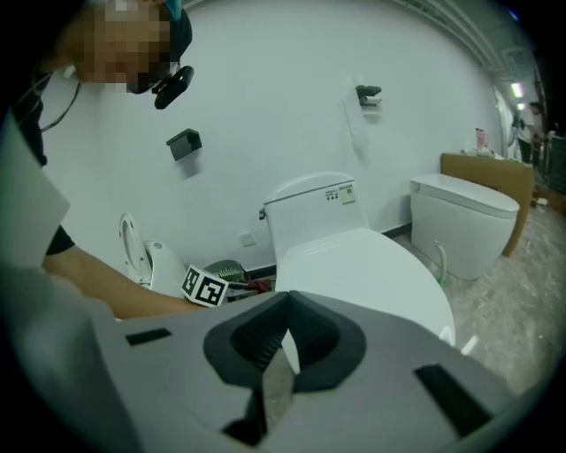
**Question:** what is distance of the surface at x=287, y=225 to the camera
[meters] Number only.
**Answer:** 0.500

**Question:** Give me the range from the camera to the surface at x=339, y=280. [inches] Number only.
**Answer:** 10.8

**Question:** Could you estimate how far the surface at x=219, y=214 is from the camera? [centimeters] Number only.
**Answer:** 81.8

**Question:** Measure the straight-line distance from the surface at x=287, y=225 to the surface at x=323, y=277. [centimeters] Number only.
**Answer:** 25.3

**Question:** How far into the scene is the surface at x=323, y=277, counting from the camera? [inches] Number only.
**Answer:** 11.6

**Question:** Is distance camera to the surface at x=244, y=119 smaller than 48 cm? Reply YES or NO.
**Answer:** NO

